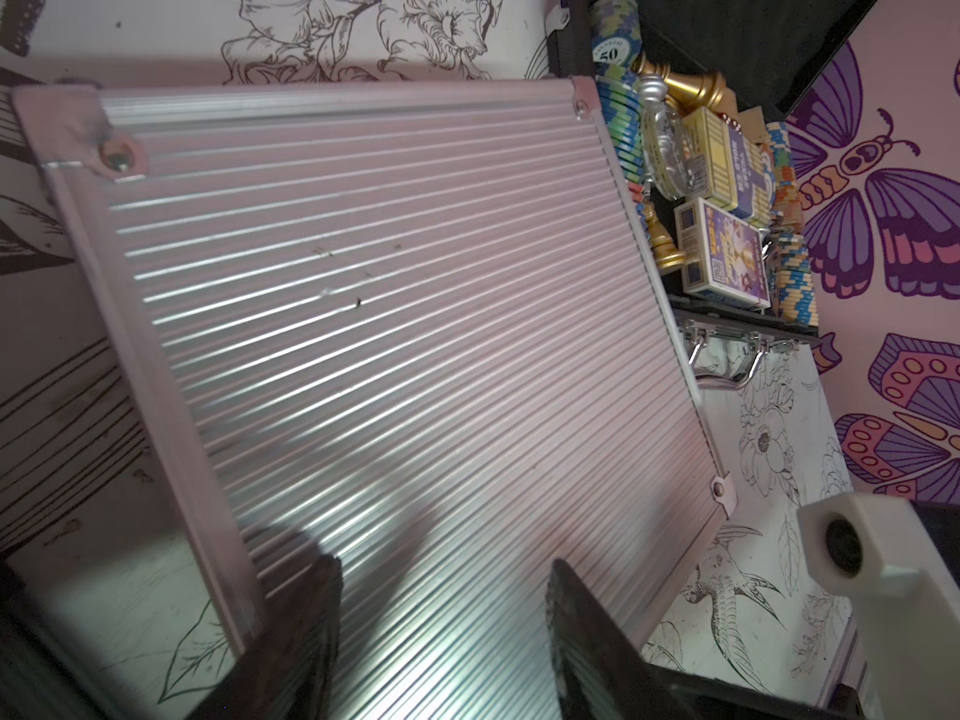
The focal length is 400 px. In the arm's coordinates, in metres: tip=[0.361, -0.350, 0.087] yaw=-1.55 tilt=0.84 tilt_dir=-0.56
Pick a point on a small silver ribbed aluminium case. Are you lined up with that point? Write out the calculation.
Small silver ribbed aluminium case: at (368, 263)
Going straight down, the gripper lands at: (418, 566)
Offset right in the image ≈ -0.016 m
Offset up in the image ≈ 0.077 m
Image right, in the arm's axes = (cos(yaw), sin(yaw)) = (cos(-1.55), sin(-1.55)) = (0.021, -1.000)
Image up, in the arm's axes = (-sin(yaw), cos(yaw)) = (1.000, 0.021)
Move = offset right · image right + offset up · image up = -0.016 · (0.021, -1.000) + 0.077 · (1.000, 0.021) = (0.077, 0.018) m
Goal = tip + move = (0.361, -0.350) + (0.077, 0.018) = (0.438, -0.332) m
Length of the move = √(0.077² + 0.018²) = 0.079 m
Lined up (within 0.02 m)? 0.079 ≥ 0.02, so no
